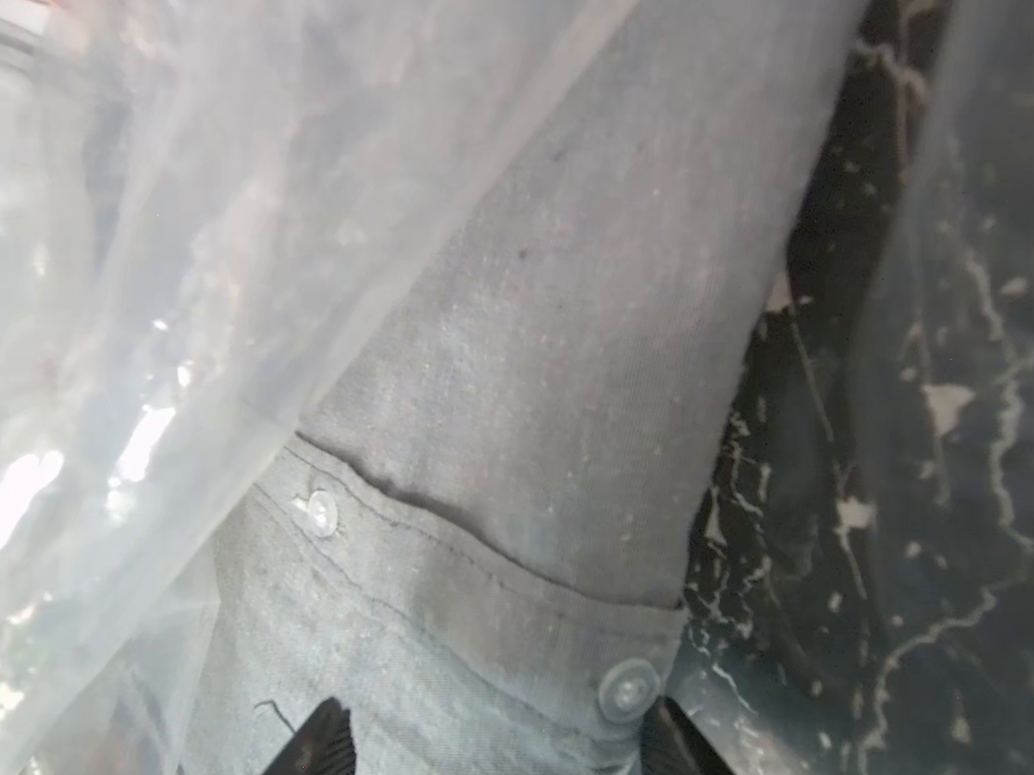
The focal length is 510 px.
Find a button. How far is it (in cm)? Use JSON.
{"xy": [629, 688], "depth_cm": 9.3}
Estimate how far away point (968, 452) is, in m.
0.080
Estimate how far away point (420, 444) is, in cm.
11.6
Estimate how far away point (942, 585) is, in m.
0.082
